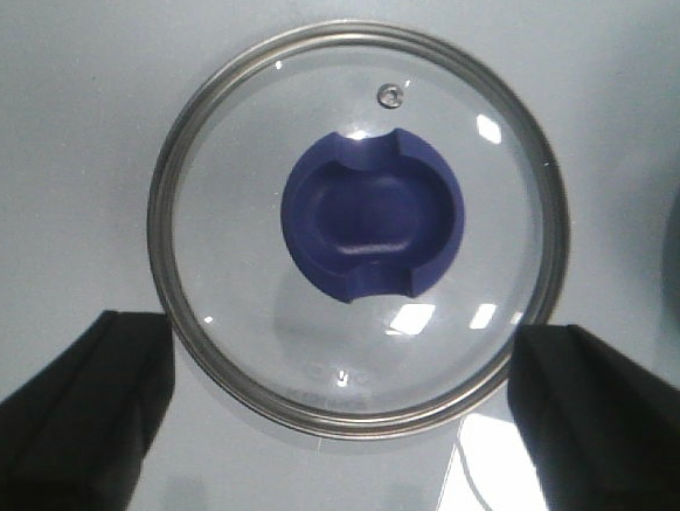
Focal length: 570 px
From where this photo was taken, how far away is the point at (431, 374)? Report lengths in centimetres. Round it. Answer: Somewhere near 25 cm.
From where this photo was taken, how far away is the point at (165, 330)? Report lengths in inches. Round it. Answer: Estimated at 4 in.
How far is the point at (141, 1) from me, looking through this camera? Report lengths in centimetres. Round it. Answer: That's 25 cm.
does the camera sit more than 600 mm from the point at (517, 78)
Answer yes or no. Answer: no
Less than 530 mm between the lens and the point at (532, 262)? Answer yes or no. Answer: yes
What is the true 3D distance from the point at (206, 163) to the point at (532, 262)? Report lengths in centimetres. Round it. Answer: Estimated: 15 cm.
